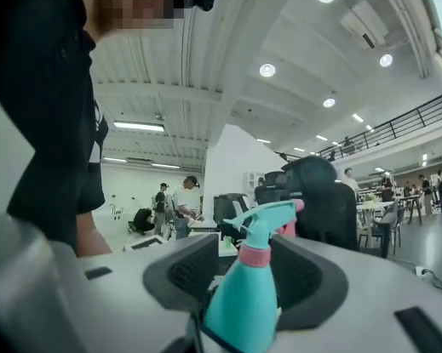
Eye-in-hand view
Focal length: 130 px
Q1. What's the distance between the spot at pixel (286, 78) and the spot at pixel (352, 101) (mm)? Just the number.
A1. 3270

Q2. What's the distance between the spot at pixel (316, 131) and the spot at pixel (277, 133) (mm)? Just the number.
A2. 2033

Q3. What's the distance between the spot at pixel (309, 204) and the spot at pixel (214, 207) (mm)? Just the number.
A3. 2505

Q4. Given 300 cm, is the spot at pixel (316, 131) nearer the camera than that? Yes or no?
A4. No.

